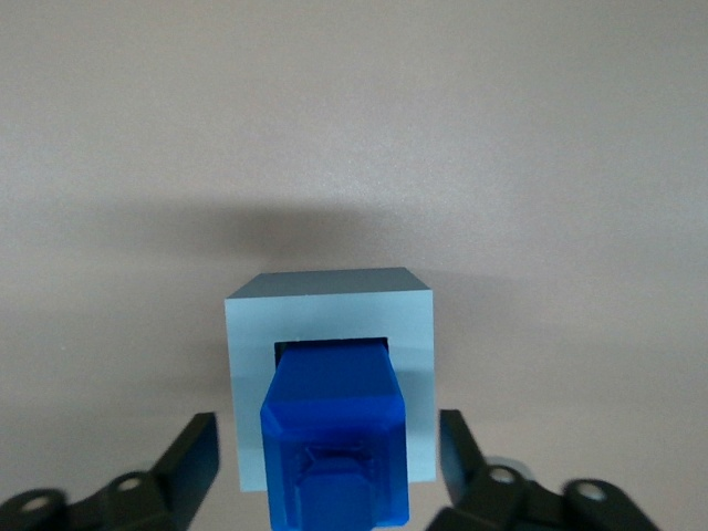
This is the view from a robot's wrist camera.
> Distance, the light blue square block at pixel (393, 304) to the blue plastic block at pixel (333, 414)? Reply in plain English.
Straight-line distance, the light blue square block at pixel (393, 304) to the blue plastic block at pixel (333, 414): 6.4 cm.
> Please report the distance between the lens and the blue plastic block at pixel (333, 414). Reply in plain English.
From the lens, the blue plastic block at pixel (333, 414) is about 13.3 cm away.
